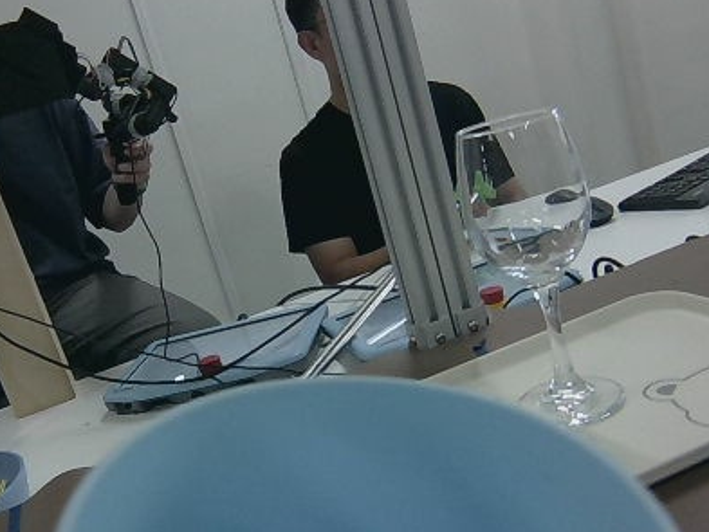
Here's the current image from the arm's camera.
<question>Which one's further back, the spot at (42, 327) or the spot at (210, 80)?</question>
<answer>spot at (210, 80)</answer>
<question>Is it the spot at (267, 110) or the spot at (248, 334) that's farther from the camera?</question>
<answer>spot at (267, 110)</answer>
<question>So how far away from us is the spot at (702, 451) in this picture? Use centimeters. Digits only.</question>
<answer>46.4</answer>
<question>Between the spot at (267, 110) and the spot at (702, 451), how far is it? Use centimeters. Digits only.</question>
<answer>225.3</answer>
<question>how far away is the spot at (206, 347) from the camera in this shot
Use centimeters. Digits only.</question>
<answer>118.6</answer>
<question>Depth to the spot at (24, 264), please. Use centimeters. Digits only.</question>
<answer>119.0</answer>
